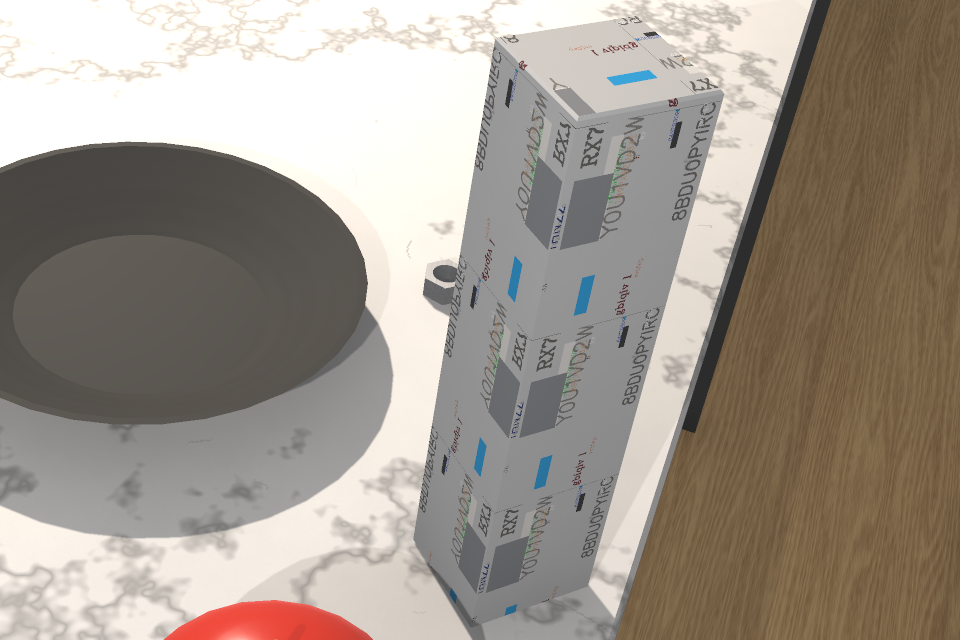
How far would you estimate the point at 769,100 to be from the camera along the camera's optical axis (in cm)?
74.4

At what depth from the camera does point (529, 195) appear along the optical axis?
0.381m

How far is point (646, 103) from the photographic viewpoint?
363 millimetres

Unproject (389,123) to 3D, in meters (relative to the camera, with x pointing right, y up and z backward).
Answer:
(-0.040, 0.087, -0.682)

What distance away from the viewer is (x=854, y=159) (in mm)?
1959

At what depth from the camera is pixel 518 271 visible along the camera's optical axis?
0.394 metres

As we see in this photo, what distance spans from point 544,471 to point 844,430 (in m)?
1.172

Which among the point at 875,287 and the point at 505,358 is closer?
the point at 505,358

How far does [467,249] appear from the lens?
0.416m

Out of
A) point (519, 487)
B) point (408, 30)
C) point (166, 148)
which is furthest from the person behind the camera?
point (408, 30)

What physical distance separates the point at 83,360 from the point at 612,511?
0.620 ft

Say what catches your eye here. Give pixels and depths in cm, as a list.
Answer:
- plate (166, 283): 57.0 cm
- box (557, 304): 39.2 cm

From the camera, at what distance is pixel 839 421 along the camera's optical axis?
1.563m

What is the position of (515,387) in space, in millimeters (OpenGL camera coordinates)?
(9, -18, -409)

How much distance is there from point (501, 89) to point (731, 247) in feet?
0.929

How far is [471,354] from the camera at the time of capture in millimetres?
428

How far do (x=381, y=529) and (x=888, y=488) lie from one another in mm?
1092

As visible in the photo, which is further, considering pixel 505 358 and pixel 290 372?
pixel 290 372
